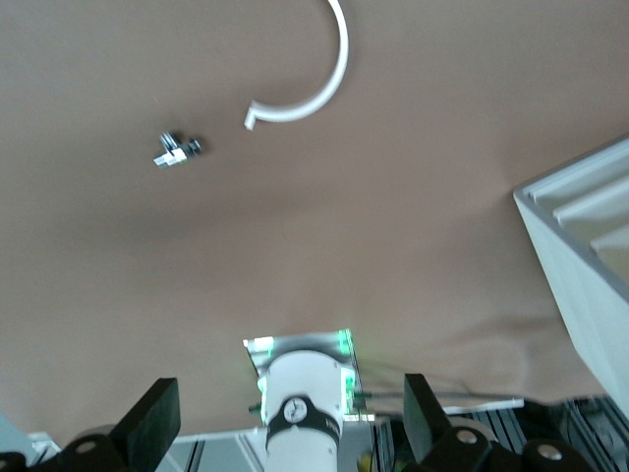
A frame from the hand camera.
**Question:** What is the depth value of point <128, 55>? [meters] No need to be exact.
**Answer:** 0.43

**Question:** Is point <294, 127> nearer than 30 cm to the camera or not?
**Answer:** no

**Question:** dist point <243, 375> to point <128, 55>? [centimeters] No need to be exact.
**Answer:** 56

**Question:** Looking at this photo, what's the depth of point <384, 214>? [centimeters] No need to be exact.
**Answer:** 54

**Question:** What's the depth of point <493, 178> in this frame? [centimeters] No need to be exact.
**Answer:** 51

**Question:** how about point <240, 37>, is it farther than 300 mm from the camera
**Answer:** yes

